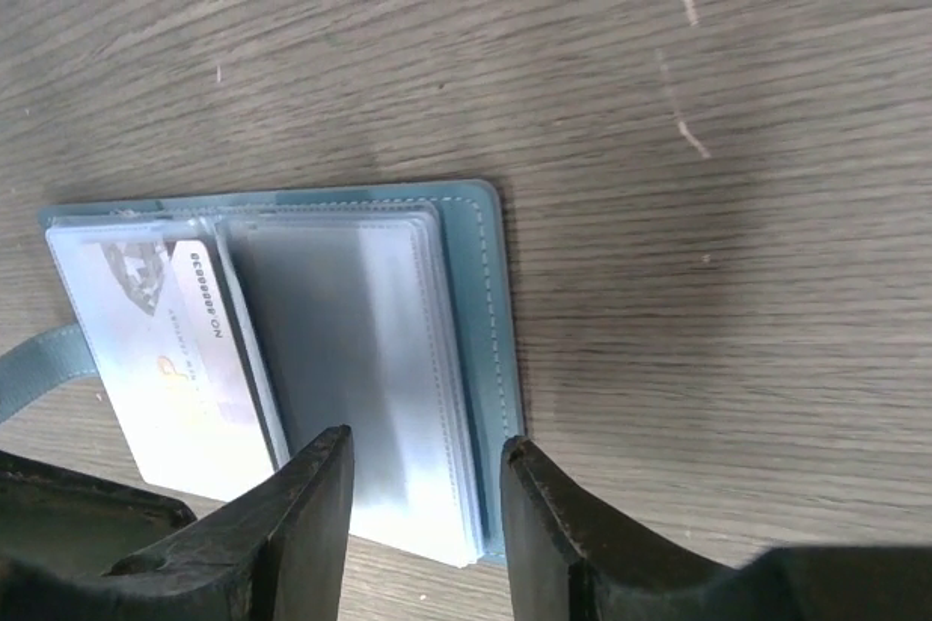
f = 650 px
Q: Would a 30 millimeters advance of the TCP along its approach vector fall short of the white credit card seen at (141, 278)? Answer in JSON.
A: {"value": true}
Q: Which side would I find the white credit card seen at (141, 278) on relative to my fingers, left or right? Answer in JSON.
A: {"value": "left"}
